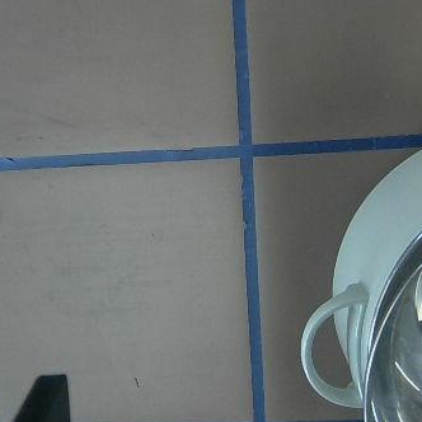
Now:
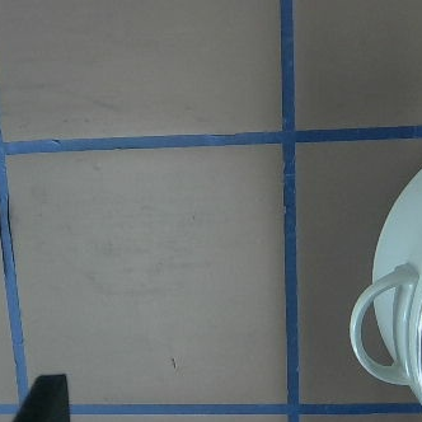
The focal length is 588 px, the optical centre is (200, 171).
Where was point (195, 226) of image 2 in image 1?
[154, 244]
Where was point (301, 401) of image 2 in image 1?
[268, 419]
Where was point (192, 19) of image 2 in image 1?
[144, 33]
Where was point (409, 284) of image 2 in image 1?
[360, 304]
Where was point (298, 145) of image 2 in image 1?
[256, 159]
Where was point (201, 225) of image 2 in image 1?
[160, 242]
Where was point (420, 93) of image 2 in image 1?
[378, 104]
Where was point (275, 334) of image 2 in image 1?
[238, 352]
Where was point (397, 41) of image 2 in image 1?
[353, 51]
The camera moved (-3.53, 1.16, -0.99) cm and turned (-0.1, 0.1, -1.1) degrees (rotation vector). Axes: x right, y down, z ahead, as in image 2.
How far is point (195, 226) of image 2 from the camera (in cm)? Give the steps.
Match in image 1: (154, 244)
Lens distortion: small
With the camera's turn undone = (154, 244) rotated by (0.1, -0.1, 1.1) degrees = (152, 242)
Shift in x = 152 - 195 = -43 px
Pixels from centre = 152 - 200 = -48 px
Depth = (focal length * move right - pixels from centre * move ahead) / shift = (588 * (-3.53) - (-48) * (-0.99)) / (-43) = (-2075.64 - 47.52) / (-43) = -2123.16 / (-43) = 49.4 cm
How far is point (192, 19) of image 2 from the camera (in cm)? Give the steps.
Match in image 1: (144, 33)
Lens distortion: small
With the camera's turn undone = (144, 33) rotated by (0.1, -0.1, 1.1) degrees = (146, 31)
Shift in x = 146 - 192 = -46 px
Pixels from centre = 146 - 200 = -54 px
Depth = (focal length * move right - pixels from centre * move ahead) / shift = (588 * (-3.53) - (-54) * (-0.99)) / (-46) = (-2075.64 - 53.46) / (-46) = -2129.1 / (-46) = 46.3 cm
